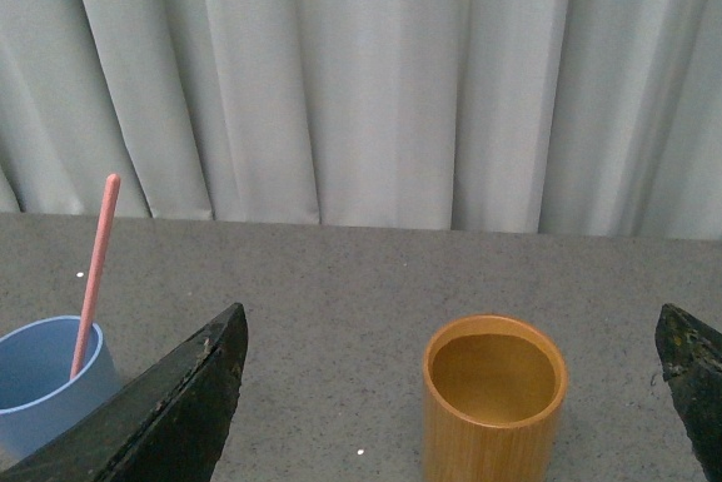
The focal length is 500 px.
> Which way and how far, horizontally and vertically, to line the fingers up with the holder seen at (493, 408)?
Right by 6 cm, down by 22 cm.
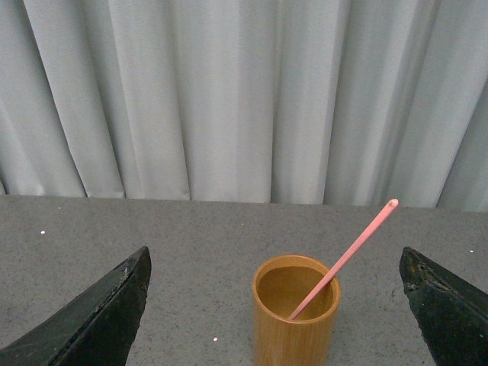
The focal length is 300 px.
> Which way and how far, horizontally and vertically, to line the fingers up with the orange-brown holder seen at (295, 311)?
Right by 4 cm, down by 19 cm.
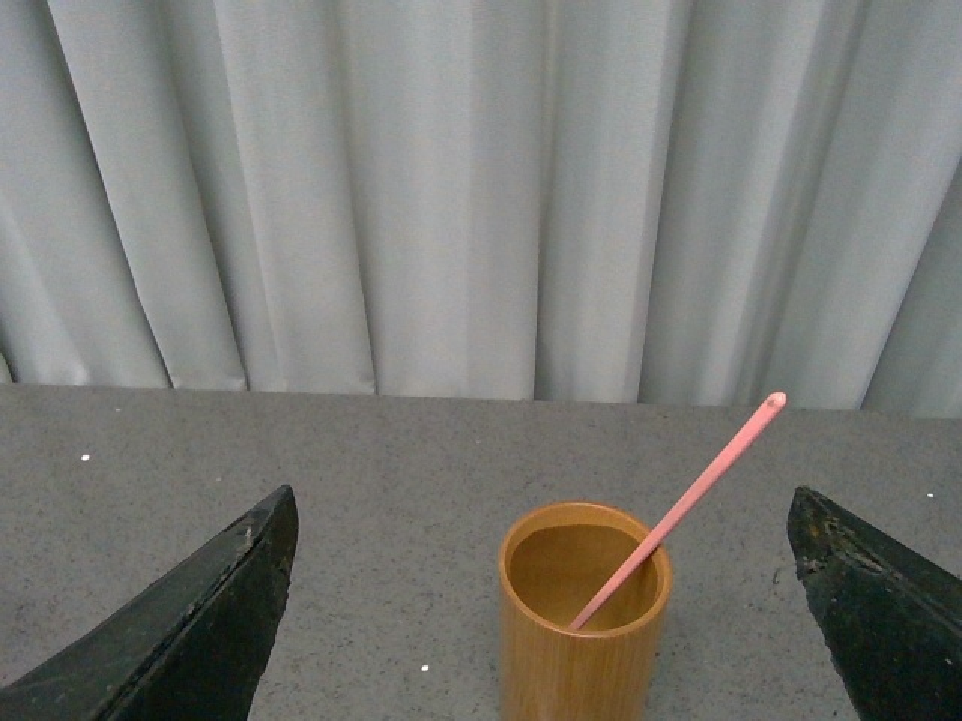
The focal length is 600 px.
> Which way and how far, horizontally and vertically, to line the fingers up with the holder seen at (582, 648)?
Right by 4 cm, down by 17 cm.
